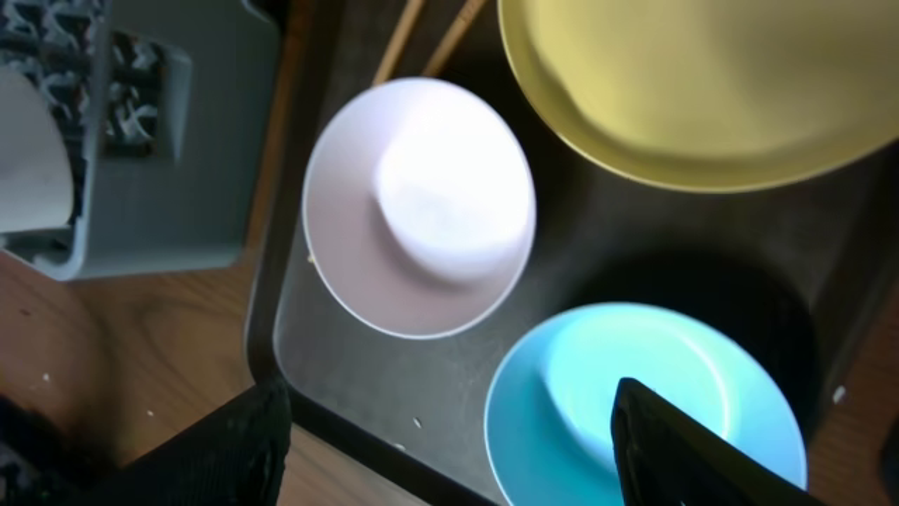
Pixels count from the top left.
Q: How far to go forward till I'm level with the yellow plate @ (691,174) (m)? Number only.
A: 0.124
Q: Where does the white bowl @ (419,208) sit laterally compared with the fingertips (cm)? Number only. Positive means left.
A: 1.6
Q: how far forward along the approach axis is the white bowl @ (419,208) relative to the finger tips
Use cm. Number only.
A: 17.4
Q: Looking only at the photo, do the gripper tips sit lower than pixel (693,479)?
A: nope
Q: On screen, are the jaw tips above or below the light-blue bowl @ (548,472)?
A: above
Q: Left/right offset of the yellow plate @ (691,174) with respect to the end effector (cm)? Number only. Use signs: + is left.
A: -10.7
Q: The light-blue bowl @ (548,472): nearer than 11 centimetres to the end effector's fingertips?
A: nope
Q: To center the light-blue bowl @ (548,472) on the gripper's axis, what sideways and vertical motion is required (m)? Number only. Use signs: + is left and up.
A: (-0.050, -0.122)
